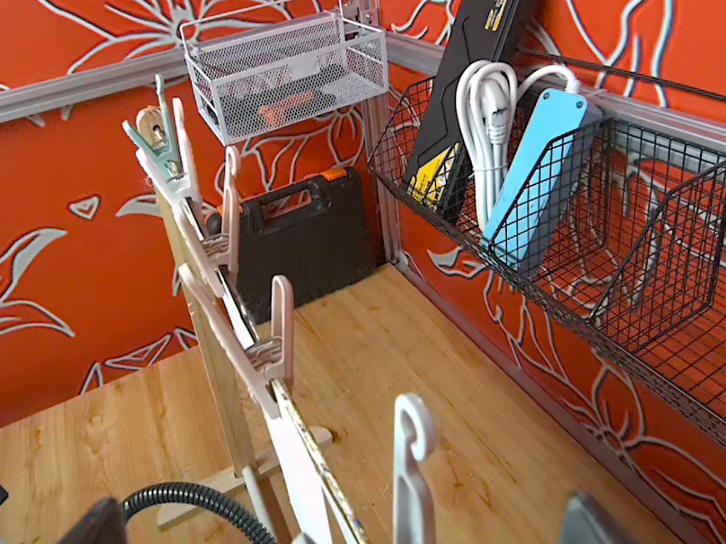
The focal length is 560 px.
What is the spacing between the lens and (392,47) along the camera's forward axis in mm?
787

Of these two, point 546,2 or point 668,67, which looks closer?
point 668,67

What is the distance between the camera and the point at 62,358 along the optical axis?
89.9 centimetres

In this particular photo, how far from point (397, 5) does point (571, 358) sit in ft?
1.70

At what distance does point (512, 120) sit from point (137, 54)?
1.736 ft

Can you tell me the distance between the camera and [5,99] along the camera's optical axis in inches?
27.11

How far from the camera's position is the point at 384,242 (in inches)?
41.95

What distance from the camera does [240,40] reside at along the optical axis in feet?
2.55

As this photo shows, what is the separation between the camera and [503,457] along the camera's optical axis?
0.71 m

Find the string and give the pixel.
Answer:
(326, 469)

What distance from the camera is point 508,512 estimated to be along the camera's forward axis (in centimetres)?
65.6

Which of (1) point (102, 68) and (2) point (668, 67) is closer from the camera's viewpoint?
(2) point (668, 67)

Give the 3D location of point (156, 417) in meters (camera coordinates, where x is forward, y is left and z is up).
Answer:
(0.831, 0.302, -0.193)

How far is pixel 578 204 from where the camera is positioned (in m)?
0.56

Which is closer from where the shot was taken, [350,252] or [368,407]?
[368,407]

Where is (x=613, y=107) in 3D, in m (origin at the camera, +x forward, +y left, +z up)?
(0.497, -0.224, 0.139)

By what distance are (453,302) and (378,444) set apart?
0.982 ft

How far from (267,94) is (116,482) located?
1.683 feet
